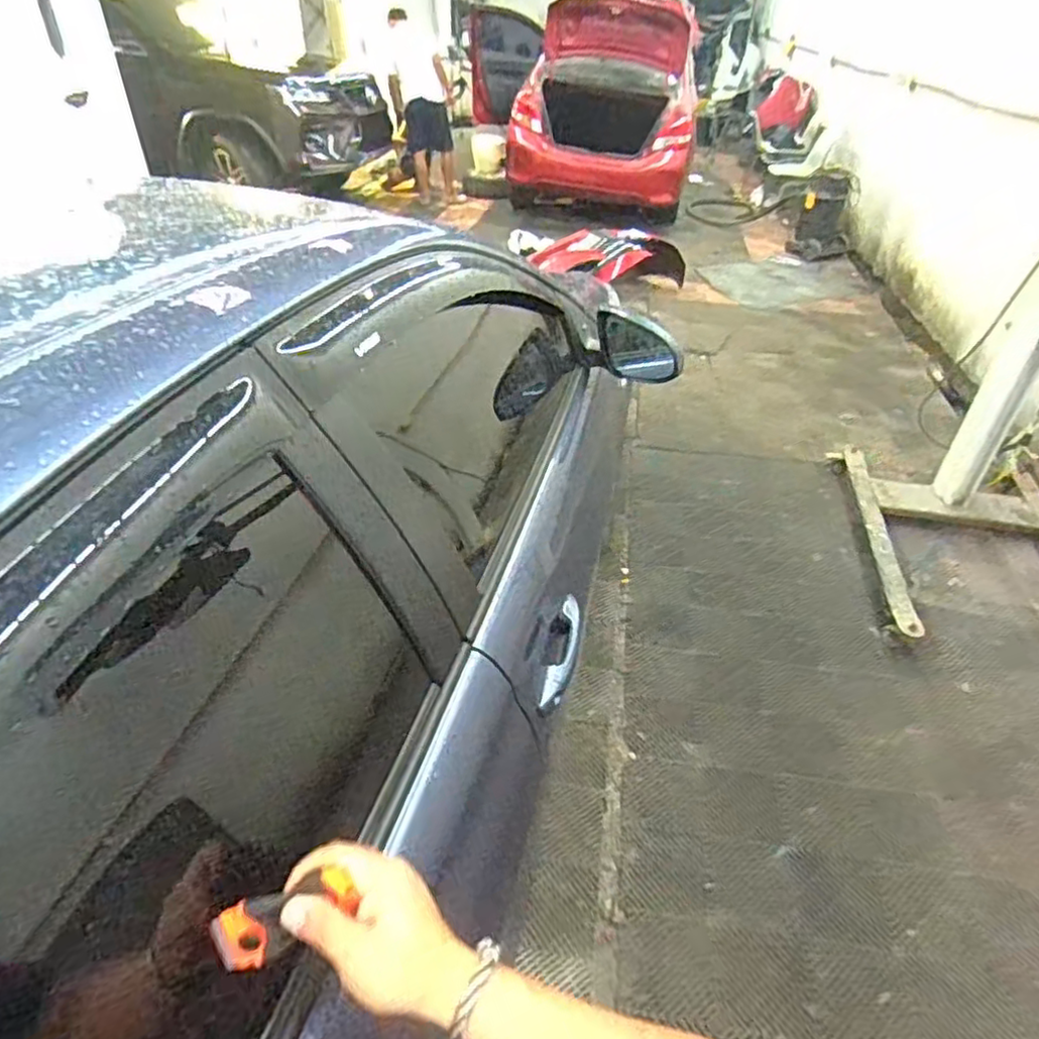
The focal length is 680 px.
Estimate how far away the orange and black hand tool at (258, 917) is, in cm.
46.8
